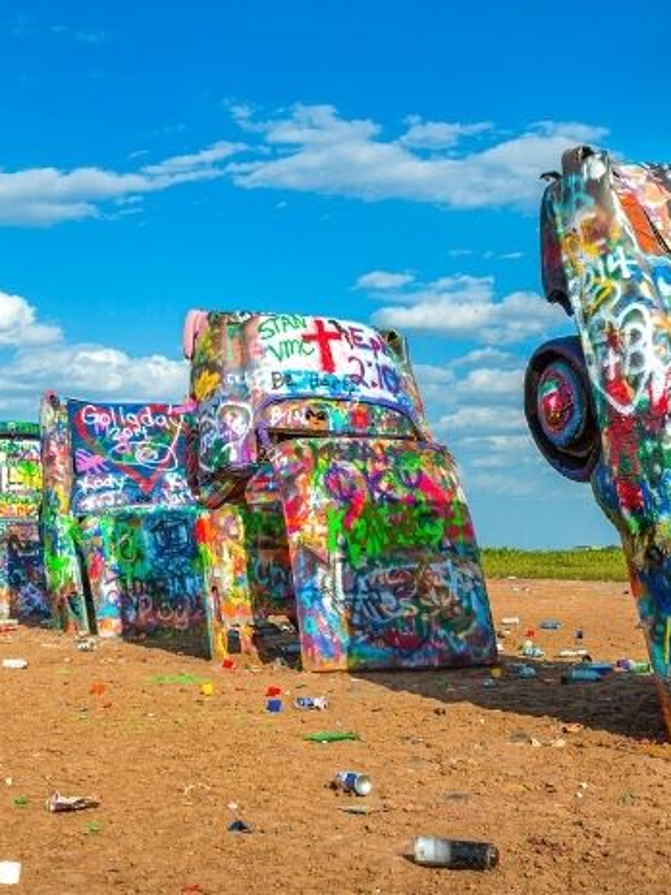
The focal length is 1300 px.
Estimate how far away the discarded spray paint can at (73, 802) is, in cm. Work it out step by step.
Edges: (47, 802), (99, 802)
Actual size ≈ 25.2 cm
Size in the image = 99 − 47 = 52 px
Distance from the camera = focal length × actual size ÷ size in the image = 1300 × 25.2 ÷ 52 = 630.0 cm
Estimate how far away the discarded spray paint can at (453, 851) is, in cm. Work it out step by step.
Edges: (409, 851), (499, 859)
Actual size ≈ 36.4 cm
Size in the image = √((499 − 409)² + (859 − 851)²) = 90 px
Distance from the camera = focal length × actual size ÷ size in the image = 1300 × 36.4 ÷ 90 = 525.8 cm
